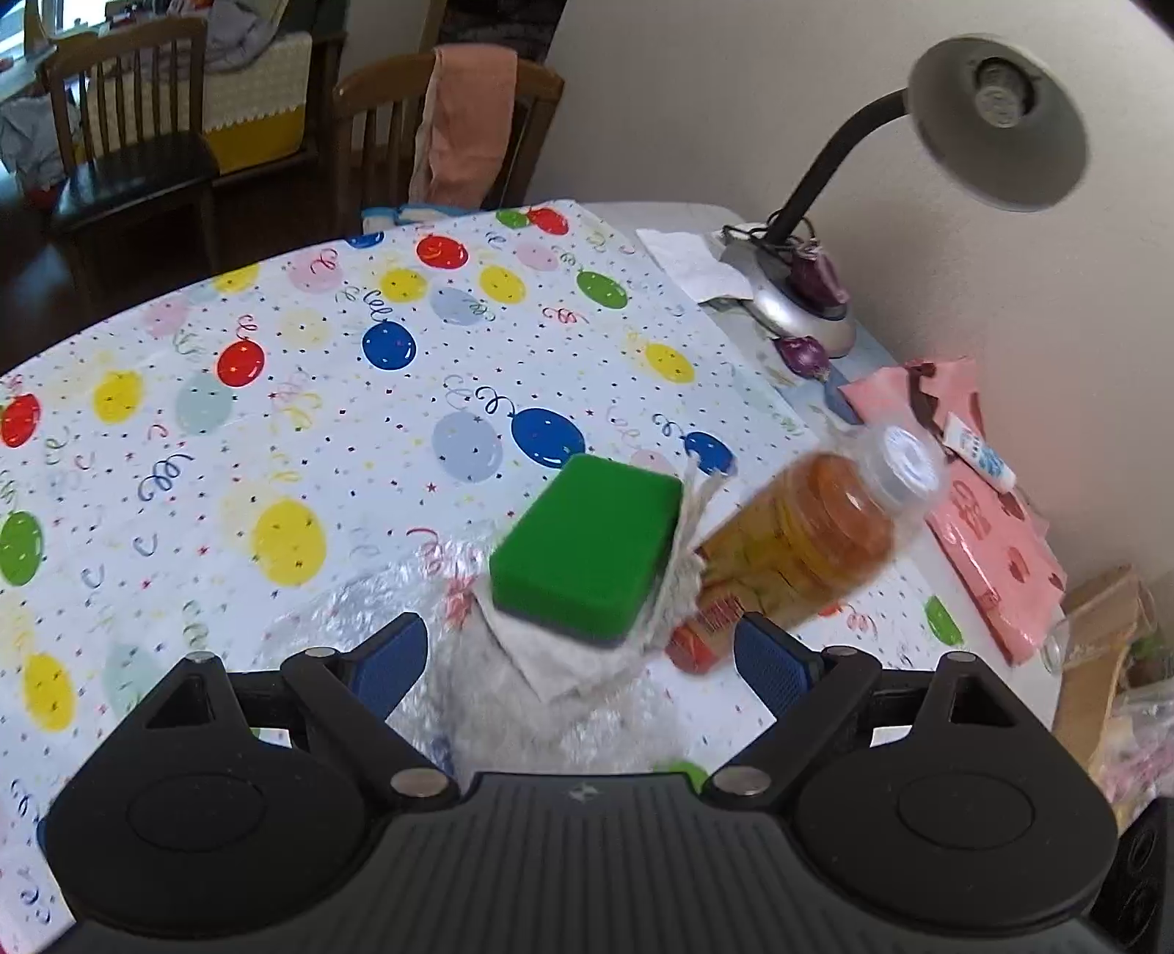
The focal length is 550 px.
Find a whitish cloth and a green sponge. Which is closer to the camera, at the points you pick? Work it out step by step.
Whitish cloth: at (682, 253), depth ≈ 53.3 cm
Green sponge: at (580, 561), depth ≈ 25.0 cm
Depths: 25.0 < 53.3
Answer: green sponge
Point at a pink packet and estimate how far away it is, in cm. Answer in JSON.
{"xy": [992, 538], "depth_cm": 45.7}
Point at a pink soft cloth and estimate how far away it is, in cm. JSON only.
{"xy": [462, 137], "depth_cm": 76.9}
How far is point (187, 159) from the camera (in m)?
0.844
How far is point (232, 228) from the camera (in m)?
1.271
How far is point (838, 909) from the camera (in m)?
0.036
